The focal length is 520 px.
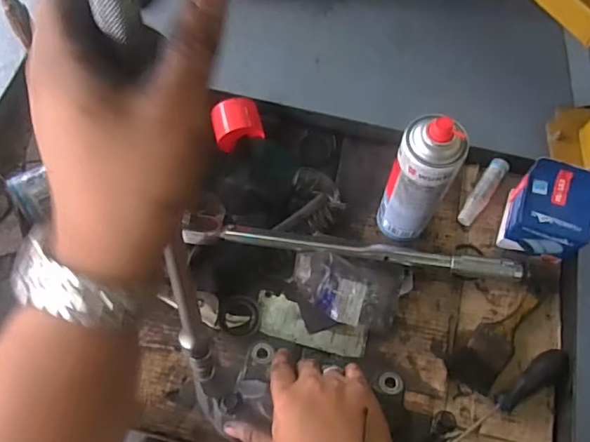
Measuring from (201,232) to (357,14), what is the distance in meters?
1.57

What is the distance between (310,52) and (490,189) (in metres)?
1.32

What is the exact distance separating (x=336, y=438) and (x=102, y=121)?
1.024 ft

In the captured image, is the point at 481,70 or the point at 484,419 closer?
the point at 484,419

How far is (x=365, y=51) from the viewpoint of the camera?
1906mm

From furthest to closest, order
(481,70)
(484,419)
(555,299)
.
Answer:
(481,70), (555,299), (484,419)

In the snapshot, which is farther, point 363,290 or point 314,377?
point 363,290

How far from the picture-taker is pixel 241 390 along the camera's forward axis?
1.616ft

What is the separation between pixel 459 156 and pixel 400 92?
149.8 centimetres

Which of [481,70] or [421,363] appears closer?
[421,363]

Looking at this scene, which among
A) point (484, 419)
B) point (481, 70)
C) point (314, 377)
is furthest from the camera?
point (481, 70)

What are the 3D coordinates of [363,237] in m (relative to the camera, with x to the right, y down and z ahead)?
(0.092, 0.022, 0.695)

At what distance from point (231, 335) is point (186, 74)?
1.537ft

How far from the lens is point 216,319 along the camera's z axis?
0.62 m

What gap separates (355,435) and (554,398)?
323 millimetres

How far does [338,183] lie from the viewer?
72.3cm

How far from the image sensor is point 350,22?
6.303ft

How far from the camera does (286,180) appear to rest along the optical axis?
27.42 inches

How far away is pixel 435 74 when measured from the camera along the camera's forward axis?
6.314 ft

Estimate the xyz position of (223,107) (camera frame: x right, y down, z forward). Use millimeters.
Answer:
(-98, -154, 704)

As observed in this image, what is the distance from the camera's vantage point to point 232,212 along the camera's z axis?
667 millimetres

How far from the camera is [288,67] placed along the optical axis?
1.85 meters

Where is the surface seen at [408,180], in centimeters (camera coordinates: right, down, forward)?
(12.0, -4.3, 54.8)
